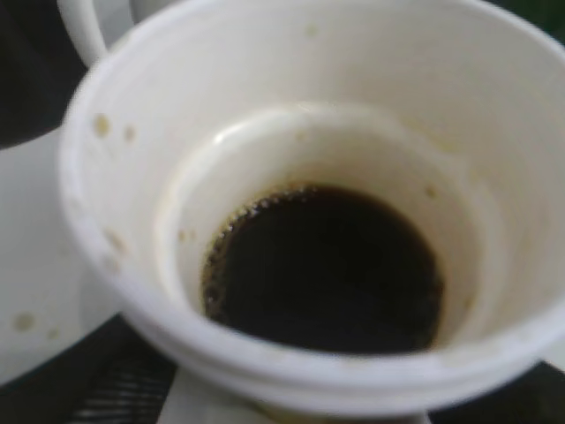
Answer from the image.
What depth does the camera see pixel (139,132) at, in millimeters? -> 77 millimeters.
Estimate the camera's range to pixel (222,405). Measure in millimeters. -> 112 millimeters.
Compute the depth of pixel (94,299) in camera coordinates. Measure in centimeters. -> 13.0 centimeters.
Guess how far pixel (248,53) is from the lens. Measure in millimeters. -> 85 millimeters.
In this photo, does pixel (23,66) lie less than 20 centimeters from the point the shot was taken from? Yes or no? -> Yes.
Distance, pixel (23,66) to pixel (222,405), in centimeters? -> 13.3 centimeters.
